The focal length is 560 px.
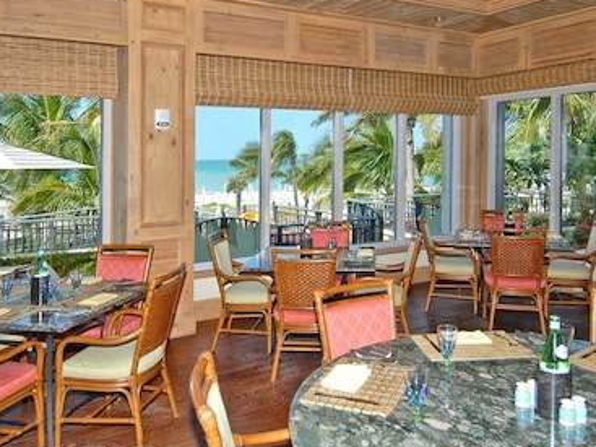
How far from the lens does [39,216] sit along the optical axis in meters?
5.17

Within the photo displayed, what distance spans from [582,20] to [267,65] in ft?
11.0

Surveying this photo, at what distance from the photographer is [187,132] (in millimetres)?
5210

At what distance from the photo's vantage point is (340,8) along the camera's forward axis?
5.53 metres

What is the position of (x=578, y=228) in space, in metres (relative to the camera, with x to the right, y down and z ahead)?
(3.26, 0.05, 6.41)

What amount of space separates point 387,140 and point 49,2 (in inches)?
164

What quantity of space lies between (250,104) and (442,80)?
262 cm

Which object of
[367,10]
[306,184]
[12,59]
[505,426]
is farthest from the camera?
[306,184]

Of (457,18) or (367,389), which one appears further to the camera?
(457,18)

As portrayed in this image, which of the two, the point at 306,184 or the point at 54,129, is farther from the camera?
the point at 306,184

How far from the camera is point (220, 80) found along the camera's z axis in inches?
215

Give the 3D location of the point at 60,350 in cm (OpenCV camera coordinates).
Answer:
(-128, 68, 310)

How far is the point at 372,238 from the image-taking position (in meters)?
7.07

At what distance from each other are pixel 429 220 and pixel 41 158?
475cm

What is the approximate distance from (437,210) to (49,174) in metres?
4.79

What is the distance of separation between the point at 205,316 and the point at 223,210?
3.95 ft

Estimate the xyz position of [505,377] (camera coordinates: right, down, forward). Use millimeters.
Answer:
(743, 546, 2022)

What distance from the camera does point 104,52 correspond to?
4892 mm

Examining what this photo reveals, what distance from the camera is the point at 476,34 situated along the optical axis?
6.77m

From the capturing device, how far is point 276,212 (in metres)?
6.40

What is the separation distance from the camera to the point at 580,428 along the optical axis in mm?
1638

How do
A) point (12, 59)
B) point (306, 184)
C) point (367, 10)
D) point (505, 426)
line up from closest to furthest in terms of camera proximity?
point (505, 426) < point (12, 59) < point (367, 10) < point (306, 184)
